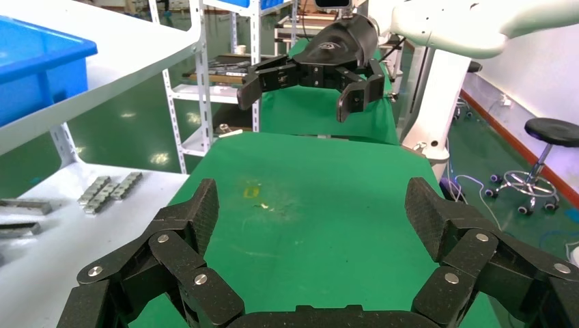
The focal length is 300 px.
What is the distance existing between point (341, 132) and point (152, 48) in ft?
3.886

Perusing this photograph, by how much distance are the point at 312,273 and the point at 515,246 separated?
43.2 cm

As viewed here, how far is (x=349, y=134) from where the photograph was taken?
63.69 inches

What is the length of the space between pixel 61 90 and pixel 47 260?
49.1cm

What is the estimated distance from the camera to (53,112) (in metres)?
0.340

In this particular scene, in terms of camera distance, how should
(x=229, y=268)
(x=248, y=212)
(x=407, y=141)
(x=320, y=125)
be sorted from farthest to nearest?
(x=407, y=141)
(x=320, y=125)
(x=248, y=212)
(x=229, y=268)

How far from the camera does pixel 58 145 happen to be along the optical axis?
929 millimetres

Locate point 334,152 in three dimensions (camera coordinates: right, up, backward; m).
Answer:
(0.125, 0.044, -0.846)

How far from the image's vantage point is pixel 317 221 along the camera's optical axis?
23.91 inches

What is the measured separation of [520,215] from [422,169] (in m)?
1.886

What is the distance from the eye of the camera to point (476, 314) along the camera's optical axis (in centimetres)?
44.5

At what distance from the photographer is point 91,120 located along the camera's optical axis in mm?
2888

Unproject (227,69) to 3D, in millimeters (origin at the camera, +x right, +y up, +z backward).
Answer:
(-380, 597, -1801)

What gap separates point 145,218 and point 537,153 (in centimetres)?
326.6

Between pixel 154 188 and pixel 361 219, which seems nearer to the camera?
pixel 361 219

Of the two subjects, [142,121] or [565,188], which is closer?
[565,188]

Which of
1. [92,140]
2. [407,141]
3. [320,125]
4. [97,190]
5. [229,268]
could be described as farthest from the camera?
[92,140]

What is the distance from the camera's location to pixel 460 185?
238.4cm

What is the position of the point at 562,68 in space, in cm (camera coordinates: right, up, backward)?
(233.7, 84.8, -252.7)

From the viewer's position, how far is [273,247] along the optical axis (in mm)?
545

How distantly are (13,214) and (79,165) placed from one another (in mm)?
248

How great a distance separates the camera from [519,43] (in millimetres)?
3072

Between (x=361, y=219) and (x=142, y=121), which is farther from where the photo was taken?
(x=142, y=121)
